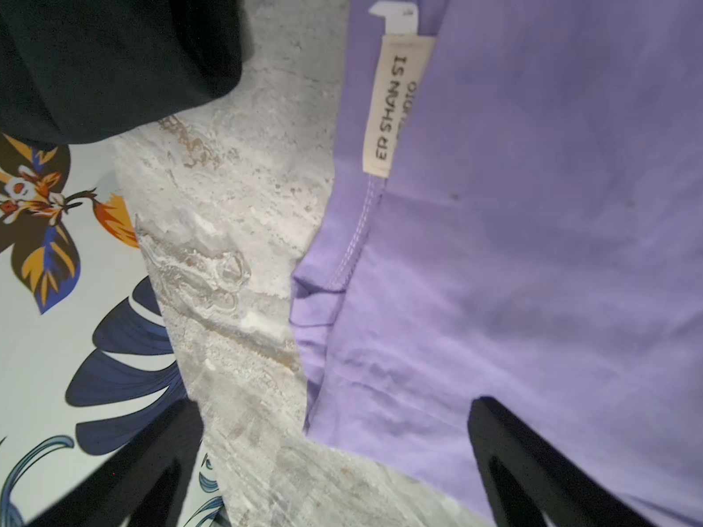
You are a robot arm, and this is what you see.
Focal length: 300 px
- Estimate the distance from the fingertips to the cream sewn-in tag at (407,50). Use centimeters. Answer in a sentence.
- Right now, the cream sewn-in tag at (407,50) is 11.1 cm from the gripper tips.
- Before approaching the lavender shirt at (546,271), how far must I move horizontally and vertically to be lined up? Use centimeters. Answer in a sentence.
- To aim the arm at the lavender shirt at (546,271), jog it 6.8 cm to the right and 3.9 cm up.
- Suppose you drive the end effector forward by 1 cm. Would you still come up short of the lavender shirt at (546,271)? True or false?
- true
